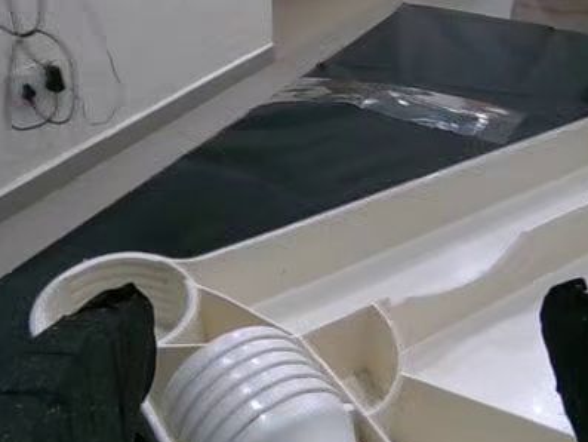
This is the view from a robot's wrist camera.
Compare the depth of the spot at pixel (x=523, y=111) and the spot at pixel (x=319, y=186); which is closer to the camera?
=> the spot at pixel (x=319, y=186)
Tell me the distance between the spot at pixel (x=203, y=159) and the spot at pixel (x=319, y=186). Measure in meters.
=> 0.069 m
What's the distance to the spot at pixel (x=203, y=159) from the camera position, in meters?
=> 0.334 m
